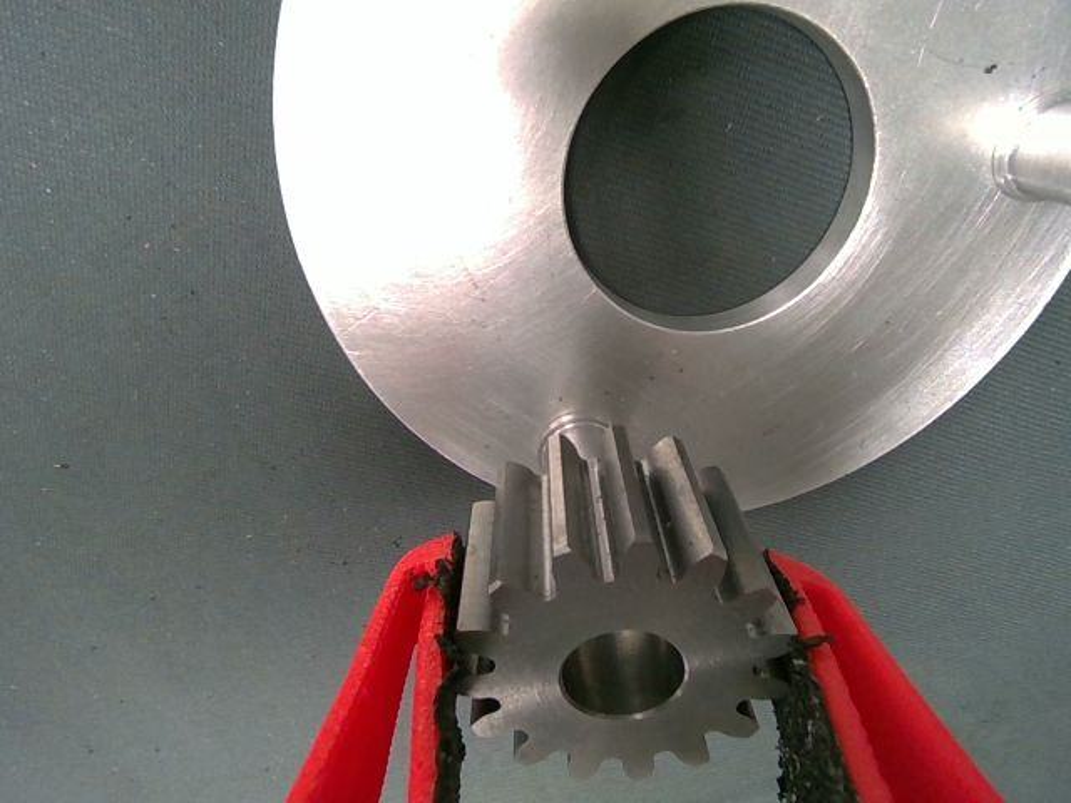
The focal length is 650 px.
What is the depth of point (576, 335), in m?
0.112
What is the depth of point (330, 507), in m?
0.135
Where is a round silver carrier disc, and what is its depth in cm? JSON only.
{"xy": [425, 116], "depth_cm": 9.3}
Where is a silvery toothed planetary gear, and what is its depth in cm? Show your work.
Position in the image: (626, 623)
Edges: (464, 584), (794, 627)
Apparent span = sqrt((794 - 464)^2 + (627 - 584)^2) = 333 px
Actual span: about 4.0 cm
Distance from the camera = focal length * actual span / apparent span = 650 * 4.0 / 333 = 7.8 cm
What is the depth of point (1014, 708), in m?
0.191
